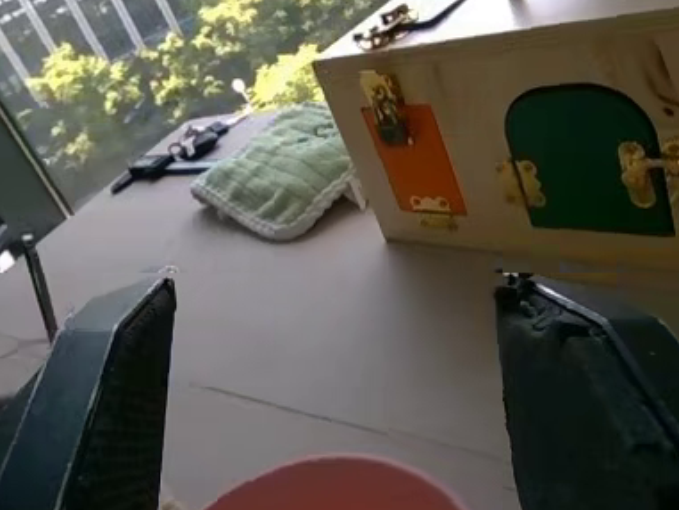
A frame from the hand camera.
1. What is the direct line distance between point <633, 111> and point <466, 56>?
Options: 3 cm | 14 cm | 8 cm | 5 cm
8 cm
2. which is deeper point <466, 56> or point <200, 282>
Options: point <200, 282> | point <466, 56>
point <200, 282>
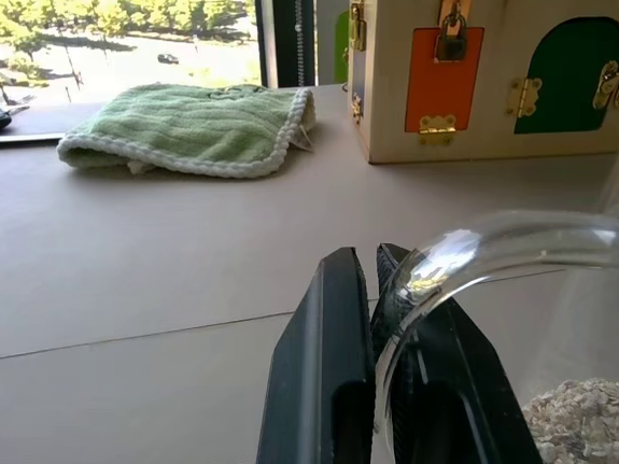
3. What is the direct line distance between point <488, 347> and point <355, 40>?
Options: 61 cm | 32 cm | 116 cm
32 cm
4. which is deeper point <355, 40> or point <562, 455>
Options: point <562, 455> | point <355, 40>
point <355, 40>
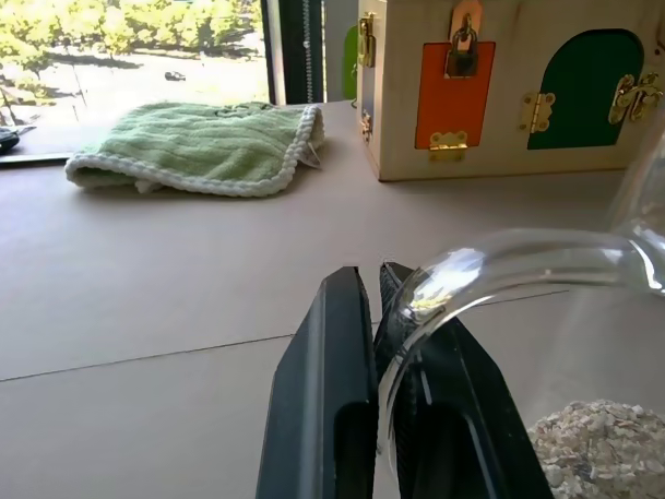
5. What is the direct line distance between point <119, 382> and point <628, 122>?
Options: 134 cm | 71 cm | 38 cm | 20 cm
38 cm
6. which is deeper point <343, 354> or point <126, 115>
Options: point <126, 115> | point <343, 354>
point <126, 115>
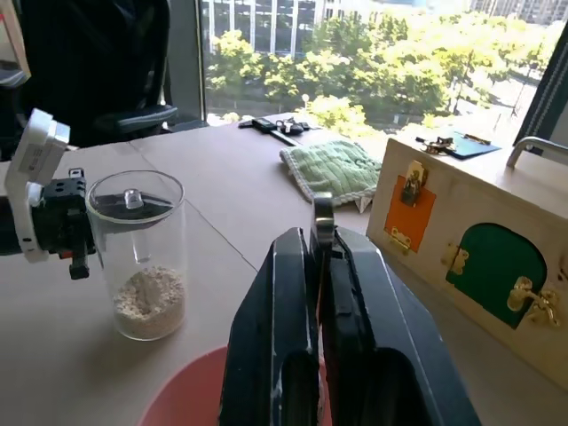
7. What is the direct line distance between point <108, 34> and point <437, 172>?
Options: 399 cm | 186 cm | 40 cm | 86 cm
86 cm
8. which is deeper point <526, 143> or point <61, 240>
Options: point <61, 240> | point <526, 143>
point <526, 143>
